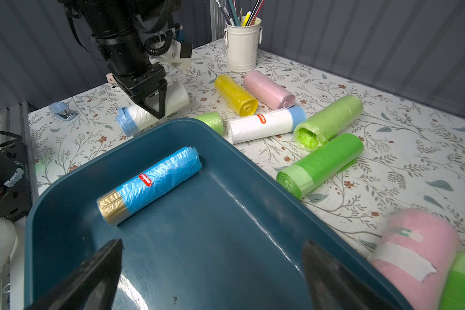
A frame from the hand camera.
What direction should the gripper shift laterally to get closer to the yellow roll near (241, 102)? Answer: right
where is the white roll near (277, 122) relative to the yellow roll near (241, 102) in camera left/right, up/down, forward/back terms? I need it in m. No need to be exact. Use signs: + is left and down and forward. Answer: [-0.06, 0.05, -0.05]
